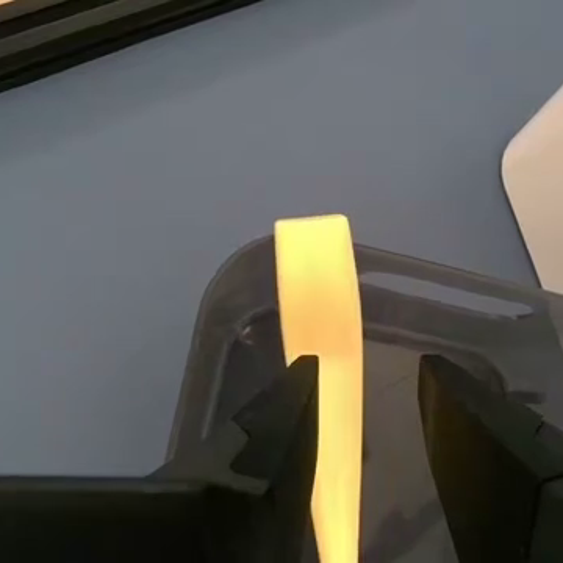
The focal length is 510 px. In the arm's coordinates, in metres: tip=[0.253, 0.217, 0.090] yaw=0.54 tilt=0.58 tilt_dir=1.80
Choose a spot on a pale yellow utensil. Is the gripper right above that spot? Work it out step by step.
Pale yellow utensil: at (324, 338)
Going straight down, the gripper lands at: (354, 376)
Gap right in the image ≈ -0.007 m
Gap up in the image ≈ 0.009 m
Image right, in the arm's axes = (cos(yaw), sin(yaw)) = (cos(0.54), sin(0.54)) = (0.858, 0.514)
Image up, in the arm's axes = (-sin(yaw), cos(yaw)) = (-0.514, 0.858)
Move = gap right · image right + gap up · image up = -0.007 · (0.858, 0.514) + 0.009 · (-0.514, 0.858) = (-0.011, 0.004) m
New position = tip + move = (0.253, 0.217) + (-0.011, 0.004) = (0.242, 0.221) m
Distance to move = √((-0.011)² + 0.004²) = 0.012 m
Lined up (within 0.02 m)? 0.012 < 0.02, so yes
